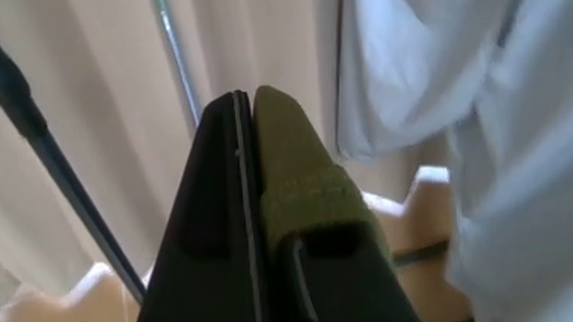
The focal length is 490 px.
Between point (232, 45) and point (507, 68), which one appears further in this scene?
point (232, 45)

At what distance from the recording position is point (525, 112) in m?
0.572

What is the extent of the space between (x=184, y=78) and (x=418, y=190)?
74.1cm

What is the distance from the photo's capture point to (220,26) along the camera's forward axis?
71.2 cm

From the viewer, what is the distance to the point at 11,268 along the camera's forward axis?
1026mm

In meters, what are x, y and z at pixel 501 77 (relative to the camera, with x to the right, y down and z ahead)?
(0.235, -0.094, 0.581)

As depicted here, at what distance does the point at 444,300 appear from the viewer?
1108mm

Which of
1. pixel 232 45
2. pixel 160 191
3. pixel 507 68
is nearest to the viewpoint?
pixel 507 68

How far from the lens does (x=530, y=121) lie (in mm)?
571

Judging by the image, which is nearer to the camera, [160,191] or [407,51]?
[407,51]

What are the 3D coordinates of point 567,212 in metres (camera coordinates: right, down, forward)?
(0.305, 0.056, 0.595)

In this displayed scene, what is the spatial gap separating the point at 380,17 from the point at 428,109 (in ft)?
0.461

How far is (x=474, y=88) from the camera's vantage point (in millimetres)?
623

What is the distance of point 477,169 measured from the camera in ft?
2.322

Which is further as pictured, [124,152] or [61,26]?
[124,152]

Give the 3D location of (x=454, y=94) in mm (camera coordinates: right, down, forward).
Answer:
(206, -85, 647)

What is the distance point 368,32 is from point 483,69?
0.157m

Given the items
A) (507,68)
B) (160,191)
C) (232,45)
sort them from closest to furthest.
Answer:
(507,68), (232,45), (160,191)

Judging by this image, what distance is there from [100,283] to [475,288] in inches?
32.01

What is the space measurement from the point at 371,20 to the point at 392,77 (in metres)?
0.092

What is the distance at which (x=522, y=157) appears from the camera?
59.6 centimetres

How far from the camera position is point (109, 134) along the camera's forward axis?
2.753 ft

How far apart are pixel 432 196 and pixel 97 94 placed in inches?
33.10
